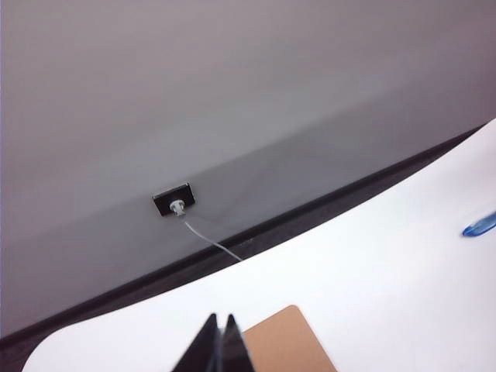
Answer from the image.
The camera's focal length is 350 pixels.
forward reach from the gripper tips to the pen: 28 centimetres
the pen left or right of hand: Right
